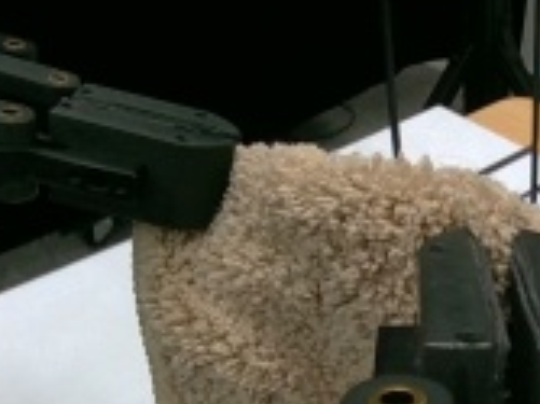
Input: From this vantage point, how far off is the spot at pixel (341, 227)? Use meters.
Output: About 0.146 meters
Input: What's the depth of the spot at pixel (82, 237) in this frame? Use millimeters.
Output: About 1709 millimeters
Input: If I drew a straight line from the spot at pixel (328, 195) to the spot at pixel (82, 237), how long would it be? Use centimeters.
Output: About 161.3 centimeters
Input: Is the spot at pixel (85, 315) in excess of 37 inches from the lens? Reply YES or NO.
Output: NO
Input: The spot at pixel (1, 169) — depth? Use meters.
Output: About 0.170 meters
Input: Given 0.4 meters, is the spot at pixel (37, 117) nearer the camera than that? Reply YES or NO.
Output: YES
